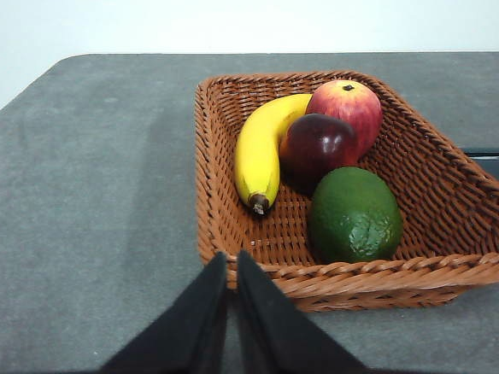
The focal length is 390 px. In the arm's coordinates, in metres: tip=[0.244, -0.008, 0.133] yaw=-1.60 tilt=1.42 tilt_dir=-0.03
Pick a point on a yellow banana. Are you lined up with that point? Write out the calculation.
Yellow banana: at (261, 148)
Going straight down, the gripper lands: below the image
Error right in the image: about 0.022 m
Error up in the image: about 0.192 m
Image right, in the arm's axes = (cos(yaw), sin(yaw)) = (cos(-1.60), sin(-1.60)) = (-0.029, -1.000)
Image up, in the arm's axes = (-sin(yaw), cos(yaw)) = (1.000, -0.029)
Move = error right * image right + error up * image up = 0.022 * (-0.029, -1.000) + 0.192 * (1.000, -0.029) = (0.191, -0.028) m
Goal = tip + move = (0.244, -0.008) + (0.191, -0.028) = (0.435, -0.036) m
Length of the move = sqrt(0.191^2 + (-0.028)^2) = 0.193 m
Lined up (within 0.02 m)? 0.193 >= 0.02, so no
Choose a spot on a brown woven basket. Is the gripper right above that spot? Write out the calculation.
Brown woven basket: at (354, 276)
Going straight down, the gripper lands: below the image
Error right in the image: about 0.058 m
Error up in the image: about 0.047 m
Image right, in the arm's axes = (cos(yaw), sin(yaw)) = (cos(-1.60), sin(-1.60)) = (-0.029, -1.000)
Image up, in the arm's axes = (-sin(yaw), cos(yaw)) = (1.000, -0.029)
Move = error right * image right + error up * image up = 0.058 * (-0.029, -1.000) + 0.047 * (1.000, -0.029) = (0.045, -0.059) m
Goal = tip + move = (0.244, -0.008) + (0.045, -0.059) = (0.289, -0.067) m
Length of the move = sqrt(0.045^2 + (-0.059)^2) = 0.074 m
Lined up (within 0.02 m)? 0.074 >= 0.02, so no
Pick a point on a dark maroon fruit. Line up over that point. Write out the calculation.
Dark maroon fruit: at (318, 143)
Going straight down, the gripper lands: below the image
Error right in the image: about 0.065 m
Error up in the image: about 0.178 m
Image right, in the arm's axes = (cos(yaw), sin(yaw)) = (cos(-1.60), sin(-1.60)) = (-0.029, -1.000)
Image up, in the arm's axes = (-sin(yaw), cos(yaw)) = (1.000, -0.029)
Move = error right * image right + error up * image up = 0.065 * (-0.029, -1.000) + 0.178 * (1.000, -0.029) = (0.176, -0.070) m
Goal = tip + move = (0.244, -0.008) + (0.176, -0.070) = (0.420, -0.078) m
Length of the move = sqrt(0.176^2 + (-0.070)^2) = 0.189 m
Lined up to begin with (within 0.02 m)? 0.189 >= 0.02, so no
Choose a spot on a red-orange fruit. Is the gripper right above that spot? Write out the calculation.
Red-orange fruit: at (347, 109)
Going straight down, the gripper lands: below the image
Error right in the image: about 0.098 m
Error up in the image: about 0.223 m
Image right, in the arm's axes = (cos(yaw), sin(yaw)) = (cos(-1.60), sin(-1.60)) = (-0.029, -1.000)
Image up, in the arm's axes = (-sin(yaw), cos(yaw)) = (1.000, -0.029)
Move = error right * image right + error up * image up = 0.098 * (-0.029, -1.000) + 0.223 * (1.000, -0.029) = (0.220, -0.104) m
Goal = tip + move = (0.244, -0.008) + (0.220, -0.104) = (0.464, -0.112) m
Length of the move = sqrt(0.220^2 + (-0.104)^2) = 0.243 m
Lined up (within 0.02 m)? 0.243 >= 0.02, so no
